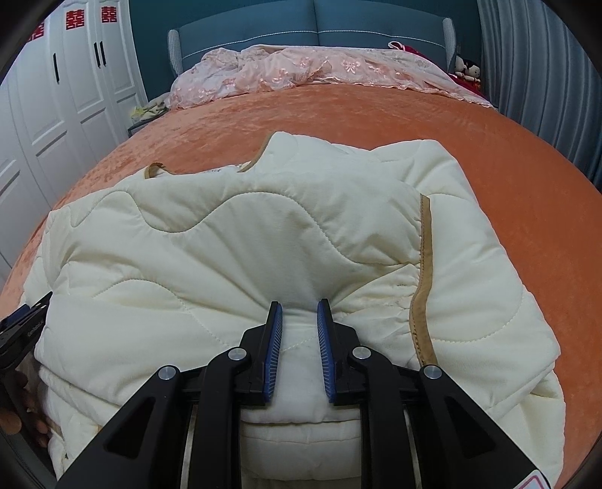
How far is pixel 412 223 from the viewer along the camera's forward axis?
111 millimetres

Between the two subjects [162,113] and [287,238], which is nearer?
[287,238]

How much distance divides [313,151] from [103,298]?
0.204 metres

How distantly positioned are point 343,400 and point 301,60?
119.5 cm

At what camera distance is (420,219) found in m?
0.113

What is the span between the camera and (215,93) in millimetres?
848

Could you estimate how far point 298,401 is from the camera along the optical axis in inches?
2.67

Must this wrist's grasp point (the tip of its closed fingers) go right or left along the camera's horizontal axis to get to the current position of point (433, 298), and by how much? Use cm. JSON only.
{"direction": "right", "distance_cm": 5.9}

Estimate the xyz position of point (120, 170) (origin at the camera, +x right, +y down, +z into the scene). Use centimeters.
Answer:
(-41.2, -18.8, 38.7)

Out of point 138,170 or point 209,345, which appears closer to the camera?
point 209,345

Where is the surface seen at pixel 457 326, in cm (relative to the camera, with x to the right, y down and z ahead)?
(6.8, 3.2, 8.3)

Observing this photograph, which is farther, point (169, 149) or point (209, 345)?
point (169, 149)

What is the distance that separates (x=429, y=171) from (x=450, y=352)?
0.120 meters

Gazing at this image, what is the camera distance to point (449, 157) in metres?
0.145

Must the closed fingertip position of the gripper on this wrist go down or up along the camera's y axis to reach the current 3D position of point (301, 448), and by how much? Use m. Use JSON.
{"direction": "down", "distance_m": 0.029}

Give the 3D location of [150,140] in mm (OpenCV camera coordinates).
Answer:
(-456, -340, 529)

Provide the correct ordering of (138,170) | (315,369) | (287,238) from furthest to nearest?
(138,170)
(287,238)
(315,369)

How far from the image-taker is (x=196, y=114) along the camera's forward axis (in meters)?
0.686

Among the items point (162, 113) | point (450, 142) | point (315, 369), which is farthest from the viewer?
point (162, 113)

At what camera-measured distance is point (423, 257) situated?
108mm

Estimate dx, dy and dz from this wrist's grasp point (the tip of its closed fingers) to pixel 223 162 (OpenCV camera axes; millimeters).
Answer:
(-112, -164, 167)

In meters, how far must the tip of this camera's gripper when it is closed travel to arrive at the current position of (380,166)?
0.110

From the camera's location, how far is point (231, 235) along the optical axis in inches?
4.41

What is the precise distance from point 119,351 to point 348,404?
0.102 m

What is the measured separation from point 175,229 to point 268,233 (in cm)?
5.8

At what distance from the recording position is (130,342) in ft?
0.274

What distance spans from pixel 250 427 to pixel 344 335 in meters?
0.049
